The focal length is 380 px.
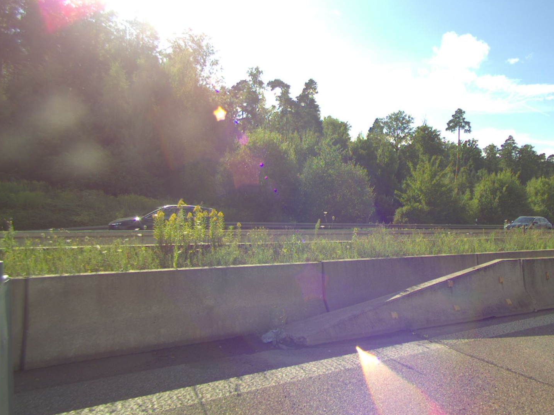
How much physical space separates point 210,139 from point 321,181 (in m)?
18.0

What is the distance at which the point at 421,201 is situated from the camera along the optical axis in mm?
37025

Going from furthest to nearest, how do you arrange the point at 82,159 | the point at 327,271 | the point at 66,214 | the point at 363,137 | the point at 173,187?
the point at 363,137 > the point at 173,187 > the point at 82,159 > the point at 66,214 > the point at 327,271

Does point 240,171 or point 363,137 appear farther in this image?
point 363,137

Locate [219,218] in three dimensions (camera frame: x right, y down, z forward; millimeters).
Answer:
(-971, 176, 6522)

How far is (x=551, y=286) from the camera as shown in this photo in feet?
21.3

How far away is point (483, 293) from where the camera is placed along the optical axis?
228 inches

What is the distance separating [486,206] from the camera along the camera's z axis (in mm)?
41693

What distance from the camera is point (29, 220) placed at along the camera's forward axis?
72.7 feet

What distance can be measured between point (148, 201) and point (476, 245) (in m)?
26.1

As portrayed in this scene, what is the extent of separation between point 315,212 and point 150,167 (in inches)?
730

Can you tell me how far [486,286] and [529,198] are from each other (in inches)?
1834

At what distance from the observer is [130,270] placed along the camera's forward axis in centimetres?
424

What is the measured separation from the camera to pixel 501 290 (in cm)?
603

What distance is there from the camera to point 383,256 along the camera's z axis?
5964 mm

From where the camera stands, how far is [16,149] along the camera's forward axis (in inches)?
1447

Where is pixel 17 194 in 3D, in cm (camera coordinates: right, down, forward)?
(-1551, -75, 2338)

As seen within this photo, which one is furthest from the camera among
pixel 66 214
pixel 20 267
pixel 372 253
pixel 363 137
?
pixel 363 137

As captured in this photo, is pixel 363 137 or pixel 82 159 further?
pixel 363 137

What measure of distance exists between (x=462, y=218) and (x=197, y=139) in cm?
2916

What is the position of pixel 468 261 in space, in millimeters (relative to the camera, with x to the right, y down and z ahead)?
(3541, 955, 6912)

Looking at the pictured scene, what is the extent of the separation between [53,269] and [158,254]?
3.94 ft
